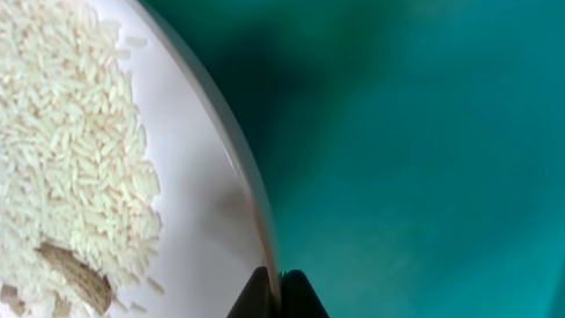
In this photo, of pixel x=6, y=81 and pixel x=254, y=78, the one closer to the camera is pixel x=6, y=81.
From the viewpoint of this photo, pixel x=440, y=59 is 133 mm away.
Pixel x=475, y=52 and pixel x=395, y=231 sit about 75 mm from each other.
